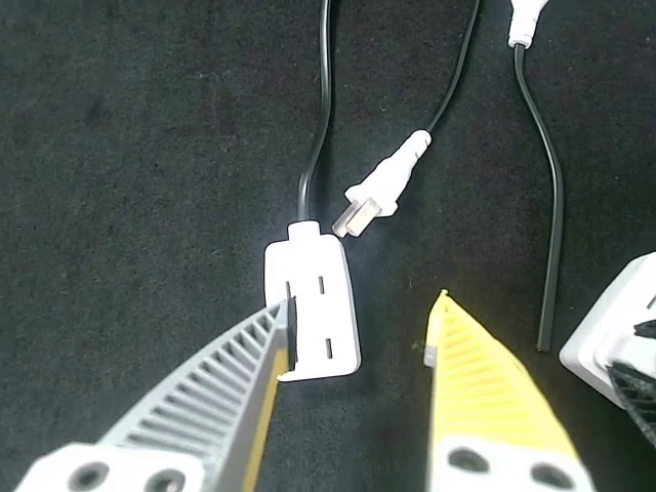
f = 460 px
Q1. Given 50 centimetres, is the surface at (86, 196) nearer the camera than that? (Y/N)
A1. Y

Q2. Tell me the distance from the camera to the surface at (464, 199). A rough figure will do. Spell it out.
A2. Eighteen centimetres

Q3. Is the separation between the surface at (420, 43) and the camera under 8.6 centimetres? (Y/N)
A3. N

Q4. Is the surface at (605, 467) nearer the camera than the surface at (53, 466) is? (Y/N)
A4. N

Q5. What's the z-distance of the surface at (623, 130) from the camera? A rough figure will do. Spell it out.
A5. Eighteen centimetres

Q6. Looking at this photo, what's the depth of the surface at (576, 30)? A rough figure will do. Spell it out.
A6. Twenty centimetres

